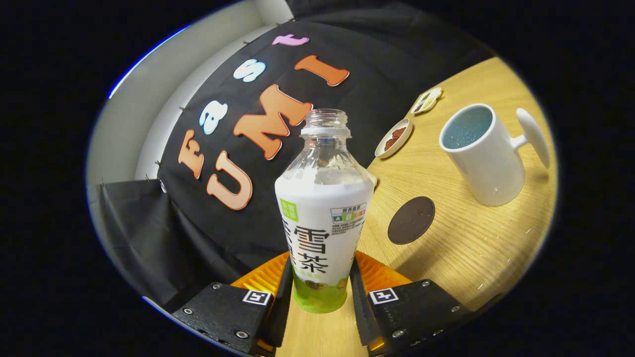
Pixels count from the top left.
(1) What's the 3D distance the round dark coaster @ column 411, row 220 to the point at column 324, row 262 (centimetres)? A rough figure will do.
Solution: Best guess: 19 cm.
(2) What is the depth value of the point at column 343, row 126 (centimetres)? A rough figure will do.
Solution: The point at column 343, row 126 sits about 9 cm away.
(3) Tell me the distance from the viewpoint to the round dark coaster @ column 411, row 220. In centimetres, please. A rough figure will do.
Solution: Looks like 22 cm.
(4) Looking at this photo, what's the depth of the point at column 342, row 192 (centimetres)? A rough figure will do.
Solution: Roughly 8 cm from the viewpoint.
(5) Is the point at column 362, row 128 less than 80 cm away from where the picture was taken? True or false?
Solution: True.
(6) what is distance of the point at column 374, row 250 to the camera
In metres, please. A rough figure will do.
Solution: The depth is 0.25 m.
